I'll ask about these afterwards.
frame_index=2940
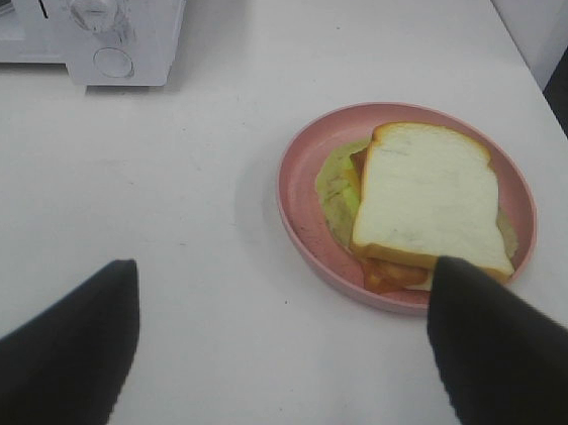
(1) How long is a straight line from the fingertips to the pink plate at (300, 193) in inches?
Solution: ~12.4 in.
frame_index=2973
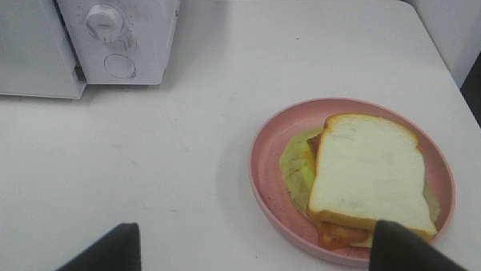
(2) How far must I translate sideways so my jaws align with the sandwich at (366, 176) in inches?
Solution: Right: 4.3 in.
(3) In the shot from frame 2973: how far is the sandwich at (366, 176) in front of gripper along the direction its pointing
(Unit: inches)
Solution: ~9.4 in.
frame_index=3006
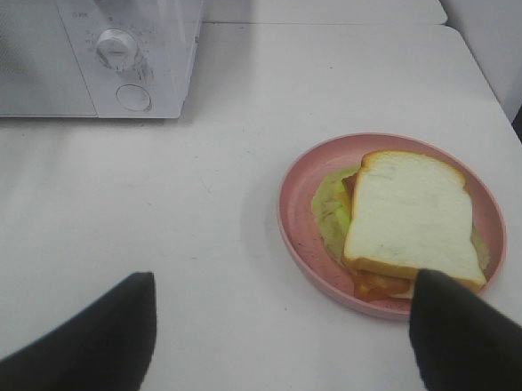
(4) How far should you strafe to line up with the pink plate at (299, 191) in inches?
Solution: Right: 0.9 in.
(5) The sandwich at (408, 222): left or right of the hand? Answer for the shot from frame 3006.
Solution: Right.
